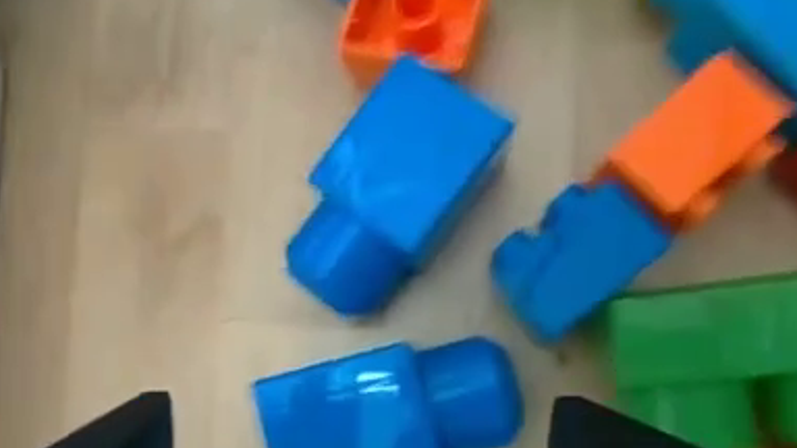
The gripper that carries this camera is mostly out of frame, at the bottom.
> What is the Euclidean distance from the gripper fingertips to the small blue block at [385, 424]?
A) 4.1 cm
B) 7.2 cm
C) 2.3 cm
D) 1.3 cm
A) 4.1 cm
